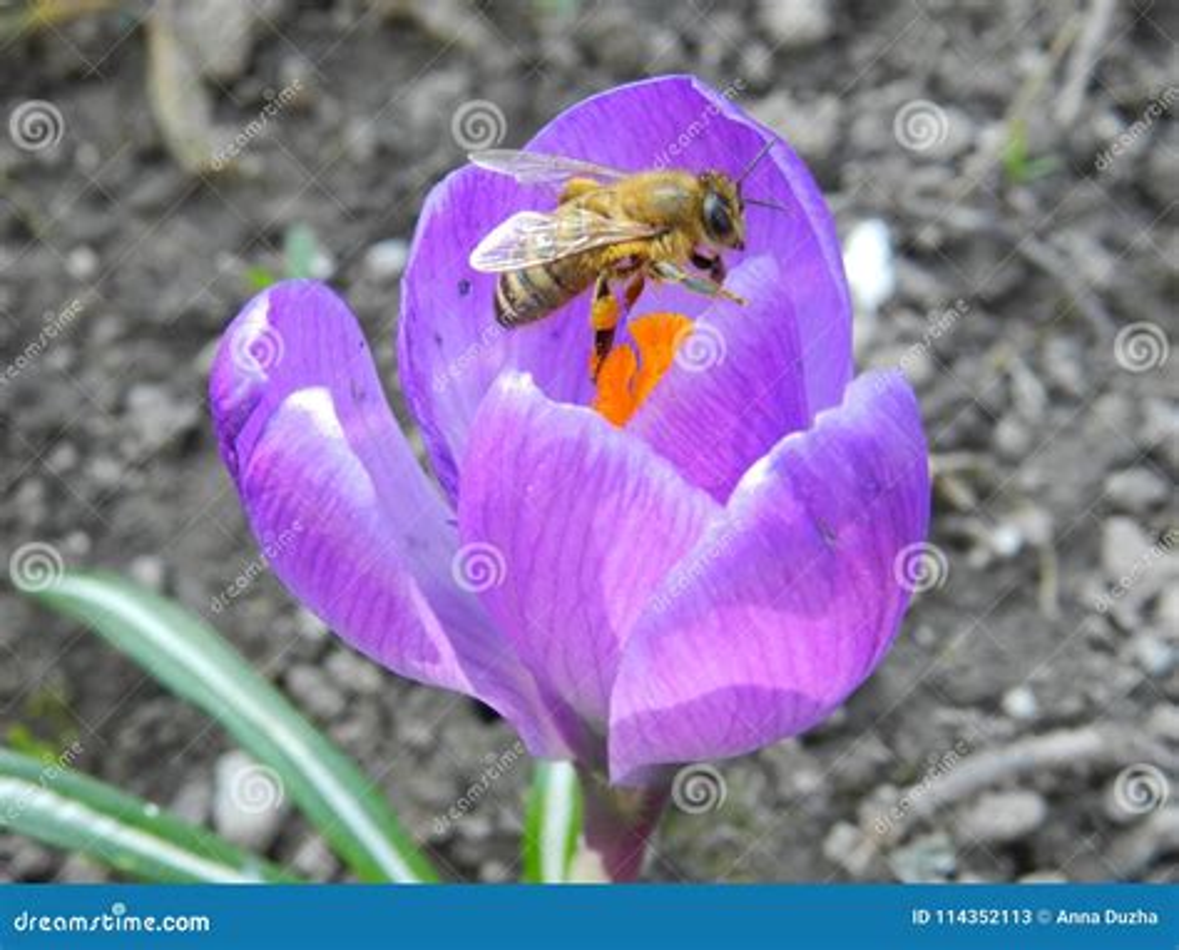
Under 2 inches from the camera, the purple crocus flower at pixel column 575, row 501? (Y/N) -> N
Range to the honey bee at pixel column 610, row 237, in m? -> 0.132 meters
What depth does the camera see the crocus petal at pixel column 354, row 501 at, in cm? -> 12.4 centimeters
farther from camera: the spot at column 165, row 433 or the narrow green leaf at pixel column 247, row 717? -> the spot at column 165, row 433
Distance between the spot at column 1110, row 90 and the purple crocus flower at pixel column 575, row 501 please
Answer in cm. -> 9.4 centimeters
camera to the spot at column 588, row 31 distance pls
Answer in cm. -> 20.7 centimeters
